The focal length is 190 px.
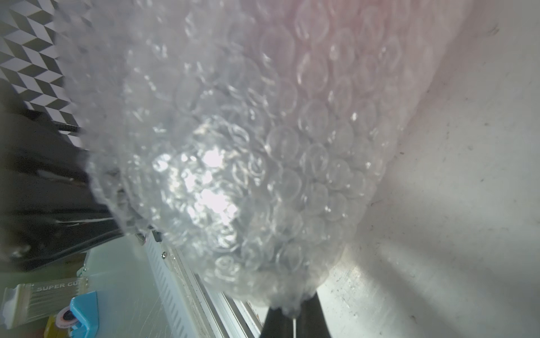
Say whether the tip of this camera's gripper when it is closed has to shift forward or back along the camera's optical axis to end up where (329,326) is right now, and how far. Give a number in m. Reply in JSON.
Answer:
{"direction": "forward", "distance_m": 0.031}

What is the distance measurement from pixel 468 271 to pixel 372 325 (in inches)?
2.23

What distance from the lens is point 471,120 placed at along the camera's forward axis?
0.090m

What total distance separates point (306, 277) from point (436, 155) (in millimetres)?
87

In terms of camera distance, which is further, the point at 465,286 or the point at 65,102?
the point at 65,102

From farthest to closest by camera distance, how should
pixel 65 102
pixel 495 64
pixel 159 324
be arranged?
pixel 65 102, pixel 159 324, pixel 495 64

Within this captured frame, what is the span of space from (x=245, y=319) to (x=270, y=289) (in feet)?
0.445

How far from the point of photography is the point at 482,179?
0.086 metres

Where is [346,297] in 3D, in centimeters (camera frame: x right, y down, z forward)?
(4.6, 7.5, 12.2)

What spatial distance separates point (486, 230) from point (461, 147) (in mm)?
36

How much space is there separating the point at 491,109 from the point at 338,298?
0.125m

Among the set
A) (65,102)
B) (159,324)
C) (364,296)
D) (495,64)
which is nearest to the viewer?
(495,64)

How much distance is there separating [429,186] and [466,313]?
5.6 cm

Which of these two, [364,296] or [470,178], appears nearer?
[470,178]

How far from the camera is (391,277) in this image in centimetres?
10.7

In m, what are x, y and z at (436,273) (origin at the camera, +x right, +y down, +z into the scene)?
(0.081, 0.047, 0.094)

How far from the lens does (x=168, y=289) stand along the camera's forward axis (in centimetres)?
25.6

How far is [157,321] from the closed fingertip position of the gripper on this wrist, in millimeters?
272

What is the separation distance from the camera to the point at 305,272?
7.2 cm

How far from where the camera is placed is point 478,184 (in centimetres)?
8.7

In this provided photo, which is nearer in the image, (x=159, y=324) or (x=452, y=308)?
(x=452, y=308)

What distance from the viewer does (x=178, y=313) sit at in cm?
23.5

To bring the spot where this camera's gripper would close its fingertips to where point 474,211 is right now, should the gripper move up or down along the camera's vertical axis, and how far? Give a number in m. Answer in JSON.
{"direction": "up", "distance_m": 0.034}

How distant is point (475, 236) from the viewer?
0.087 metres

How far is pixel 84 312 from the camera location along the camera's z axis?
1.318 ft

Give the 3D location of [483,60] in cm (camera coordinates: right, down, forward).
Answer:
(9.9, -5.0, 8.9)

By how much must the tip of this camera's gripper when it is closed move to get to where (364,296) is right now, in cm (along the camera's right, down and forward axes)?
(4.9, 1.9, 2.1)
